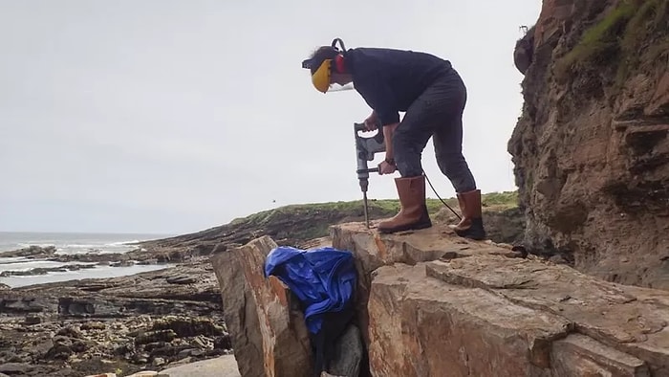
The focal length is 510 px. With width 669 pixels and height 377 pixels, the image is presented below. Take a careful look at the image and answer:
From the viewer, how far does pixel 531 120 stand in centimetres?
1188

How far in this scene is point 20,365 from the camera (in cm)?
986

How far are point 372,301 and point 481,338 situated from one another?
1500 millimetres

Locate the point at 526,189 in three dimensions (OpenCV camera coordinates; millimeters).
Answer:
(4752, 36, 12570)

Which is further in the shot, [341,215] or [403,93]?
[341,215]

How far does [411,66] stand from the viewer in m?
4.91

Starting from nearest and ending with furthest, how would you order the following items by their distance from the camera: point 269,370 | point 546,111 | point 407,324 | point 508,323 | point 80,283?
point 508,323 < point 407,324 < point 269,370 < point 546,111 < point 80,283

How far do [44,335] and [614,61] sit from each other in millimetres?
13938

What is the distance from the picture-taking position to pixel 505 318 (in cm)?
244

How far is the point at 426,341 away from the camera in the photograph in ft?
9.67

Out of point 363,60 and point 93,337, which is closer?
point 363,60

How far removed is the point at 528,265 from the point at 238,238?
133 ft

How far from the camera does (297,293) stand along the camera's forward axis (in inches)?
176

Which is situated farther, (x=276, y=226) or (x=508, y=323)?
(x=276, y=226)

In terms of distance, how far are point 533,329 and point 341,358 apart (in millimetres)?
2393

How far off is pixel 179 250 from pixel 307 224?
36.1 feet

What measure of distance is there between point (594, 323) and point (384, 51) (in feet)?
11.3

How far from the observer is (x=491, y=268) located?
3275 millimetres

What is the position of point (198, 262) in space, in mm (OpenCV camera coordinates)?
(-8488, 4616, 31594)

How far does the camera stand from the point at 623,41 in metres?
7.16

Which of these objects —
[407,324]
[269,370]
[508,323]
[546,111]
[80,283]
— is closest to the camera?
[508,323]

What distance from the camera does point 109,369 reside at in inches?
367

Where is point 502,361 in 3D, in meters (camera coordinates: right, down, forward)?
(0.77, 0.79, 2.31)
